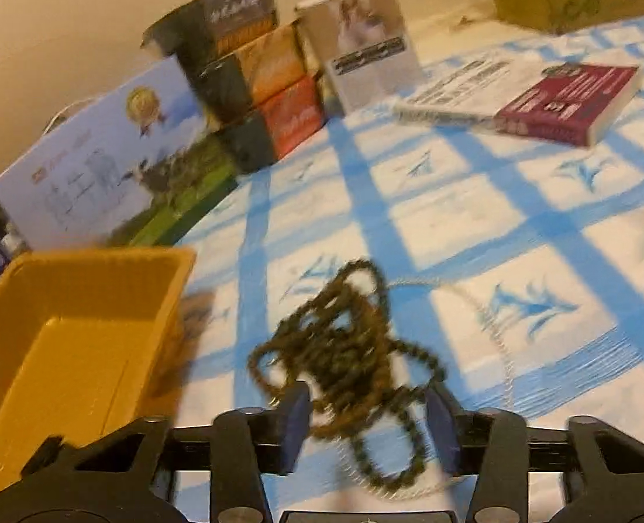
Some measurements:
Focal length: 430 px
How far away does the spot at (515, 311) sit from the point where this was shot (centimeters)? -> The depth is 23.2 cm.
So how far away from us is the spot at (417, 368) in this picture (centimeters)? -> Around 23.3 cm.
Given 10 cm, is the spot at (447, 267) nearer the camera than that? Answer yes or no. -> No
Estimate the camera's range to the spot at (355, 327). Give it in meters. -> The depth is 0.252 m.
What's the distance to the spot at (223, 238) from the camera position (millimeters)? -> That's 467 mm.
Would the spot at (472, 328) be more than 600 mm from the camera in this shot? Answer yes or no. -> No
